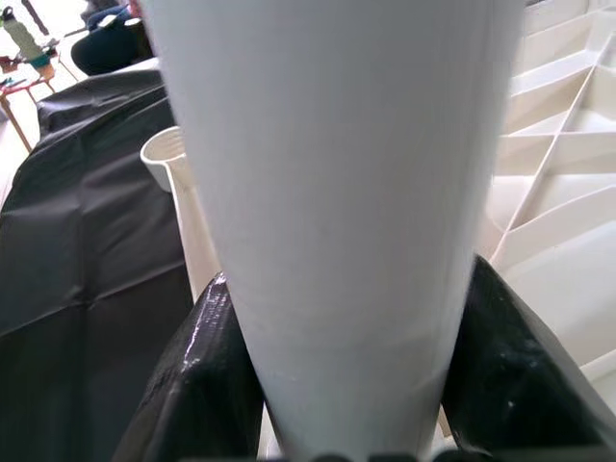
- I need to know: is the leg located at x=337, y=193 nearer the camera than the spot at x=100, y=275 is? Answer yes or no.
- Yes.
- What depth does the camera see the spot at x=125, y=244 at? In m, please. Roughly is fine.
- 0.33 m.
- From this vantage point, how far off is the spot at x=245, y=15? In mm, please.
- 42 mm.
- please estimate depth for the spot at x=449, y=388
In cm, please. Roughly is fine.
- 7 cm.
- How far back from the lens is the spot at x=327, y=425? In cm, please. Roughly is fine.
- 6 cm.
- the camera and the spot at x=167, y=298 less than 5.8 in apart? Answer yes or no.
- No.
